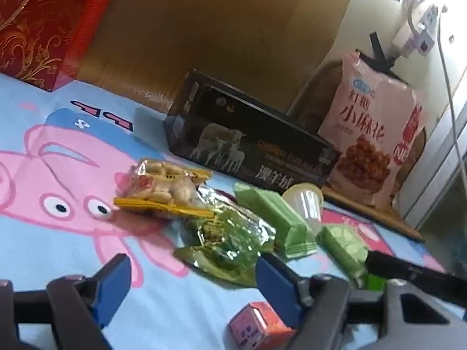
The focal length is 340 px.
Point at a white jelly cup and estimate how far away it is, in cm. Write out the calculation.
Pixel: (302, 203)
Opposite edges: (294, 185), (322, 218)
Apparent size = sqrt((322 - 294)**2 + (218 - 185)**2) = 43 px
Actual size ~ 4.4 cm
Distance from the camera = focal length * actual size / apparent size = 340 * 4.4 / 43 = 34.8 cm
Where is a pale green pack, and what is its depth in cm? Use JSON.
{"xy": [275, 222], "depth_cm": 29.0}
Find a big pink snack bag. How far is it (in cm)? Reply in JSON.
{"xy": [371, 137], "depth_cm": 53.0}
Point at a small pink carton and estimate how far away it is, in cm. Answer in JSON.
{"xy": [257, 329], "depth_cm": 16.7}
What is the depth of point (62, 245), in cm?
17.4
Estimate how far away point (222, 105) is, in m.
0.35
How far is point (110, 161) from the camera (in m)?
0.28
